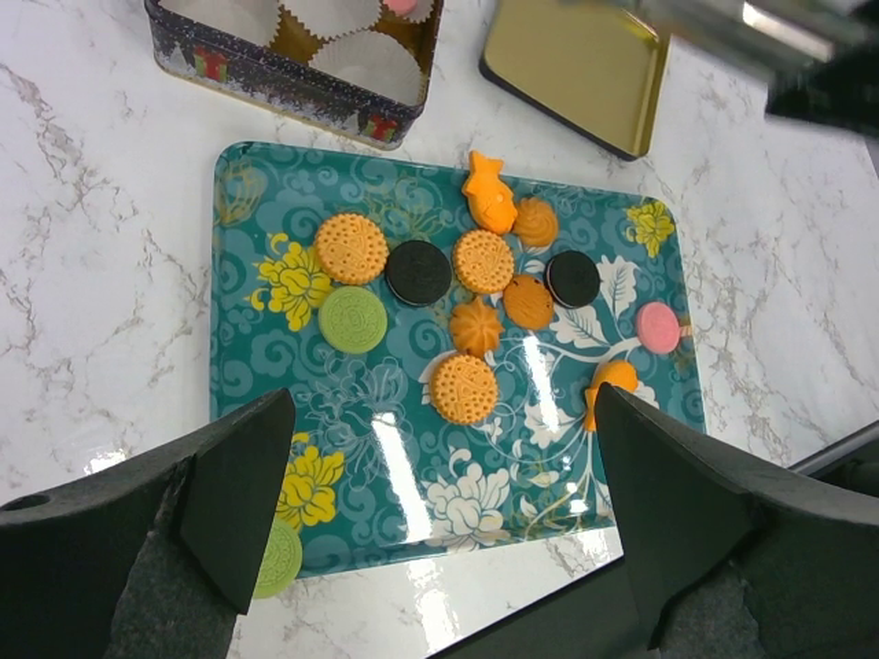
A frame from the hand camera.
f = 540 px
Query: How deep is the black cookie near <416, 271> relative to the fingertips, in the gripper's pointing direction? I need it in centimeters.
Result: 18.5
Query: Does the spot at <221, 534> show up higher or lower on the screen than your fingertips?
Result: Lower.
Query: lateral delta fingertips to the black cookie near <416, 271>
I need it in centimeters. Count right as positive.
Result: -1.9
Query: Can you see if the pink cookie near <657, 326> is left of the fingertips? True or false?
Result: False.
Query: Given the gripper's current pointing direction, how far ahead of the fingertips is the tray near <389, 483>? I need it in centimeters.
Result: 6.4
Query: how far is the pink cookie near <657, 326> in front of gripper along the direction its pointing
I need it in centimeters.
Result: 21.0
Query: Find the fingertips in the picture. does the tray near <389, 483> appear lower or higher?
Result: Lower.
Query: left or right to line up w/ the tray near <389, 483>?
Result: left
